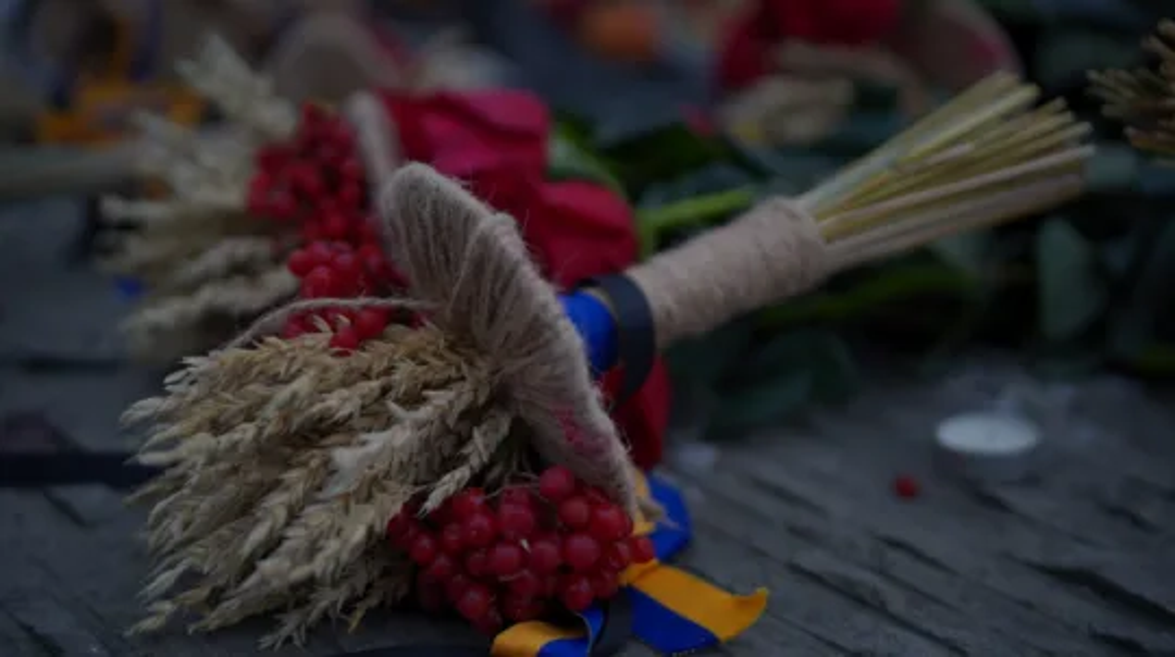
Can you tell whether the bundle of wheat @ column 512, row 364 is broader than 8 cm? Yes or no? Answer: Yes.
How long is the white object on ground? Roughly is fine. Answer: 4 cm.
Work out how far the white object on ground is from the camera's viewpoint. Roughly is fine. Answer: 72 cm.
